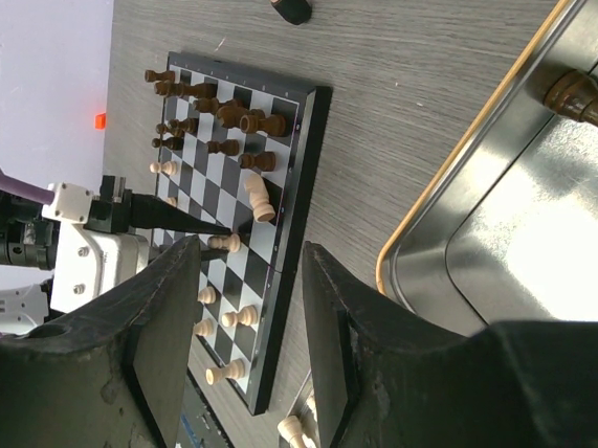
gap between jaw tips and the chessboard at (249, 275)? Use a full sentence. The chessboard at (249, 275) is located 0.243 m from the end effector's fingertips.
